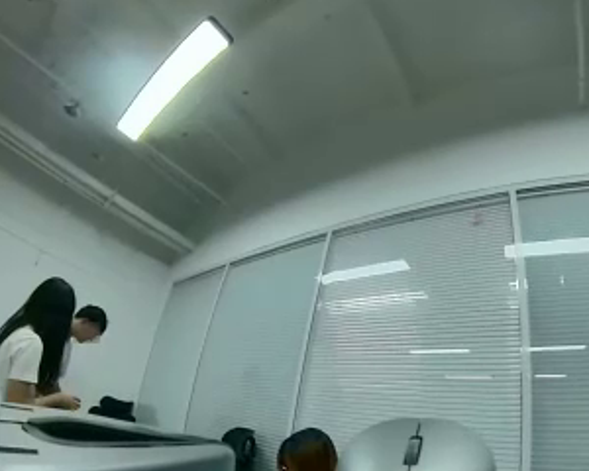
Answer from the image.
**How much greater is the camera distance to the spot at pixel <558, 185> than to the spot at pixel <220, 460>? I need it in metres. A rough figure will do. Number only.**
0.9

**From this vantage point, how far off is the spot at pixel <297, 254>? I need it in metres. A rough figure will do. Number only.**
1.9

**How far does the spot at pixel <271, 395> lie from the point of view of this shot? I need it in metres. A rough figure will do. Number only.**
1.4

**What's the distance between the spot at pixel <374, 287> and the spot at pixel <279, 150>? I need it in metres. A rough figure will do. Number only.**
1.9

